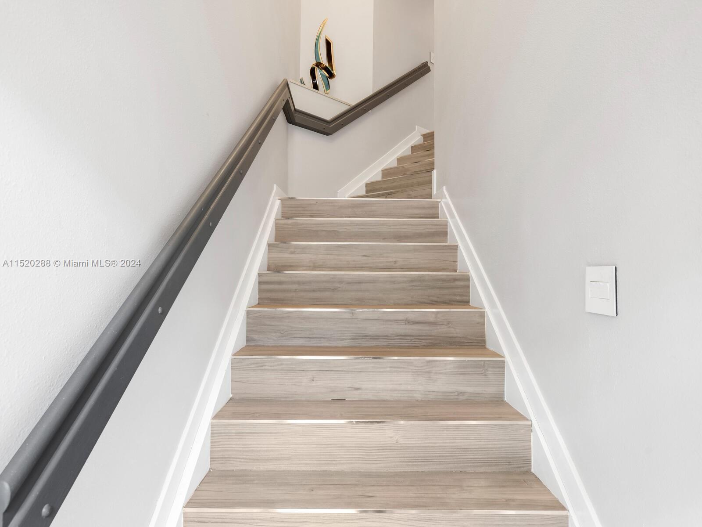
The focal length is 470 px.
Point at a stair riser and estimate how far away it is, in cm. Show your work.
Position in the image: (370, 446)
Edges: (213, 446), (531, 446)
Size in pixels = 531 − 213 = 318 px
Real size ≈ 90.5 cm
Depth = focal length × real size / size in pixels = 470 × 90.5 / 318 = 133.8 cm
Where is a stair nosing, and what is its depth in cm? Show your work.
Position in the image: (380, 511)
Edges: (183, 508), (565, 514)
Size in pixels = √((565 − 183)² + (514 − 508)²) = 382 px
Real size ≈ 93.4 cm
Depth = focal length × real size / size in pixels = 470 × 93.4 / 382 = 114.9 cm
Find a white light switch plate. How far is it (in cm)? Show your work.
Position in the image: (601, 290)
Edges: (599, 265), (602, 314)
Size in pixels = √((602 − 599)² + (314 − 265)²) = 49 px
Real size ≈ 10.7 cm
Depth = focal length × real size / size in pixels = 470 × 10.7 / 49 = 102.6 cm
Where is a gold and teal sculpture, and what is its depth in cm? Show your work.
Position in the image: (319, 65)
Edges: (318, 91), (325, 18)
Size in pixels = √((325 − 318)² + (91 − 18)²) = 73 px
Real size ≈ 55.4 cm
Depth = focal length × real size / size in pixels = 470 × 55.4 / 73 = 356.7 cm
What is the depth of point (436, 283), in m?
1.98
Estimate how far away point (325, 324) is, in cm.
176.5
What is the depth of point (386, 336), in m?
1.75
